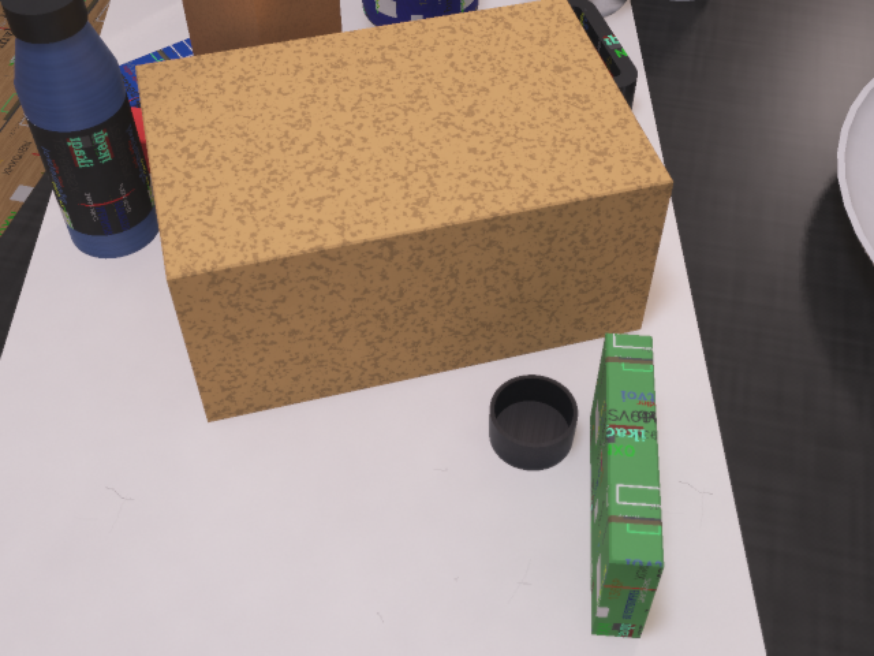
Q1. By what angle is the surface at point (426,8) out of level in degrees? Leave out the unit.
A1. 90

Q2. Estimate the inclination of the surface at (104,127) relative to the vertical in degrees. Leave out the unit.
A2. 0

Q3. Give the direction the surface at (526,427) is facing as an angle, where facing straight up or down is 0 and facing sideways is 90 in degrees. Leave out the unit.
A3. 0

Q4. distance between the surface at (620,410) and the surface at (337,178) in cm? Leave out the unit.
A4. 13

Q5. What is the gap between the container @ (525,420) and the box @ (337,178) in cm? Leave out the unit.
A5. 2

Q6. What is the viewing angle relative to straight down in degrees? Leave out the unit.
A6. 39

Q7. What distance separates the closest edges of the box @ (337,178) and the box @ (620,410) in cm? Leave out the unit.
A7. 4

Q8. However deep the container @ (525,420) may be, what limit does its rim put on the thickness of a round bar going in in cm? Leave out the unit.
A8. 3

